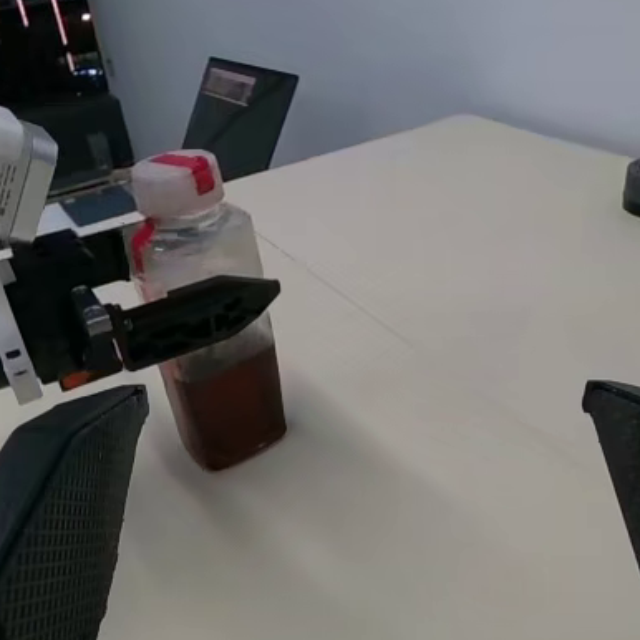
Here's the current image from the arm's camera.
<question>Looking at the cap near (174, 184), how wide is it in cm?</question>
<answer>4.0 cm</answer>
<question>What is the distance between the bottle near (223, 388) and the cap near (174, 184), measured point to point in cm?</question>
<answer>10.5 cm</answer>
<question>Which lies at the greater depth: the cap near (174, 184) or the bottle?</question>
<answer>the bottle</answer>
